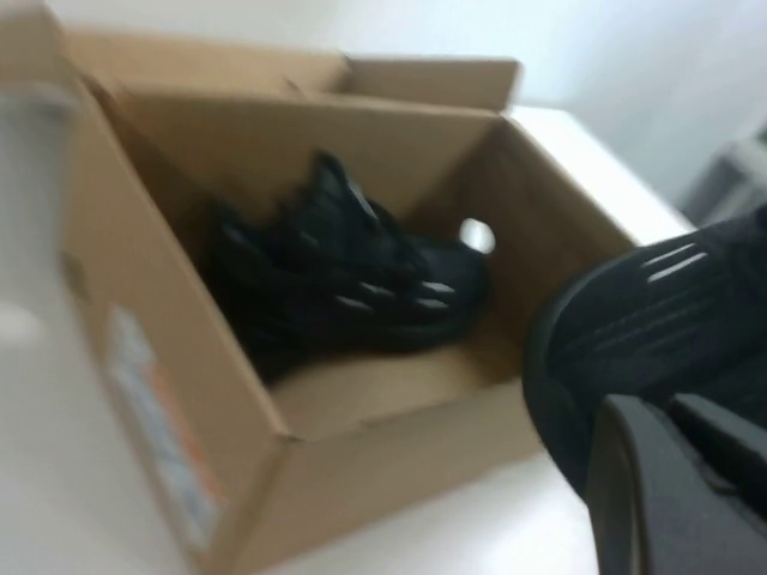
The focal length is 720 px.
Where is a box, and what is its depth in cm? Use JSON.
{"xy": [265, 473], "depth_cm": 27.3}
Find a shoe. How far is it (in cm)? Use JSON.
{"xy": [331, 278], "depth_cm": 41.5}
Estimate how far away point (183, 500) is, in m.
0.334
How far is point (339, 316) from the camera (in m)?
0.434
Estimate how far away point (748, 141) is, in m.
1.328
